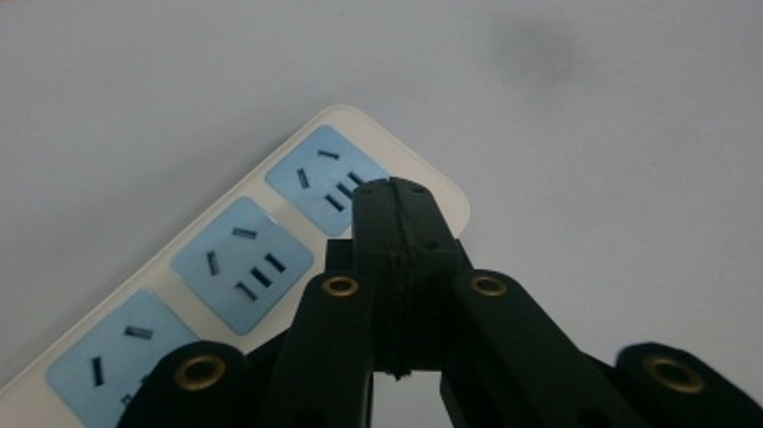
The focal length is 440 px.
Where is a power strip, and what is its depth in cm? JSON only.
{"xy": [215, 292], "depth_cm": 13.4}
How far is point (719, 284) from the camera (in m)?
0.197
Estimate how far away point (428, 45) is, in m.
0.233
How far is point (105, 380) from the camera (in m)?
0.119
